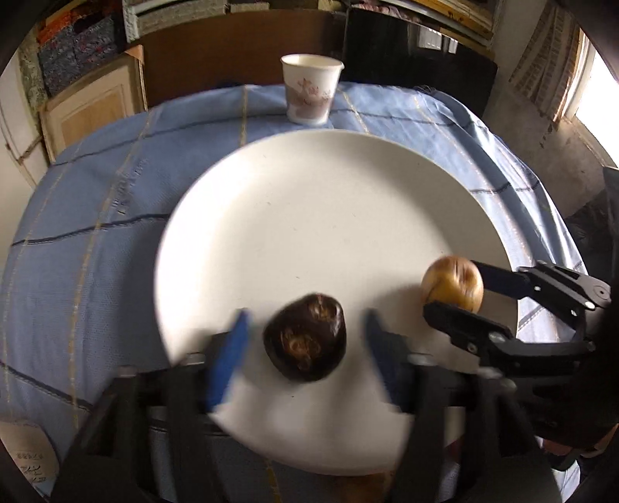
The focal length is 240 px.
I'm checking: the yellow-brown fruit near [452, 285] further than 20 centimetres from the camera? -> Nope.
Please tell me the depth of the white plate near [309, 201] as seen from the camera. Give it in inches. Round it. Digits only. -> 8
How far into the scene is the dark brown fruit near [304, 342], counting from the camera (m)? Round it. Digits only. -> 0.11
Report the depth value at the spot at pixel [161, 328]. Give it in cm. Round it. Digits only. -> 10
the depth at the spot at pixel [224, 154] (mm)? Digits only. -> 228
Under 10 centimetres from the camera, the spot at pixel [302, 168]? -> Nope.
